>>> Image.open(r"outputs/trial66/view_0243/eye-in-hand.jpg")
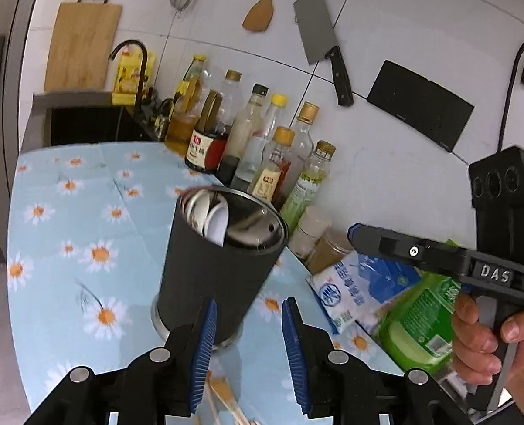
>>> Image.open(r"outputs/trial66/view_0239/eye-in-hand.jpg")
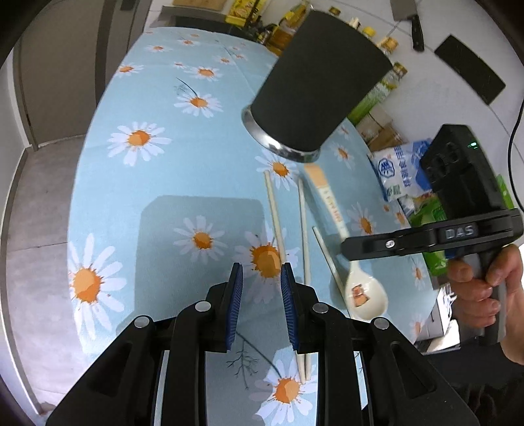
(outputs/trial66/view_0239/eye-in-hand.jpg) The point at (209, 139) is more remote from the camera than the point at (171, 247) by 6.2cm.
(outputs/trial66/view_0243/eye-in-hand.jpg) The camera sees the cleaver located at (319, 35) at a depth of 45.2cm.
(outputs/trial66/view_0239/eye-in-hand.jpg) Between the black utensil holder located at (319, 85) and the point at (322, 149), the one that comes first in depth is the black utensil holder located at (319, 85).
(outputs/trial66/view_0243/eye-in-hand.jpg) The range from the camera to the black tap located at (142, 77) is 84.1cm.
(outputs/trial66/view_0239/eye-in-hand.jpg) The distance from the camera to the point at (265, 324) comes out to 13.0cm.
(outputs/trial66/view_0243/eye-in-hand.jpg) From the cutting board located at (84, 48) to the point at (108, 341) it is 103.0cm.
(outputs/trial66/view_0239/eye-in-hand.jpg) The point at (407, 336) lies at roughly 18.6cm from the camera.
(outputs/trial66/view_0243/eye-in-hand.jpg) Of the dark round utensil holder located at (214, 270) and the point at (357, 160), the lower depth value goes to the dark round utensil holder located at (214, 270).
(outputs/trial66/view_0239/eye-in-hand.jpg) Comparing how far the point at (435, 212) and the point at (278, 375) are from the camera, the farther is the point at (435, 212).
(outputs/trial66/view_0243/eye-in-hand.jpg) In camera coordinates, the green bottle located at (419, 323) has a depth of 34.4cm.
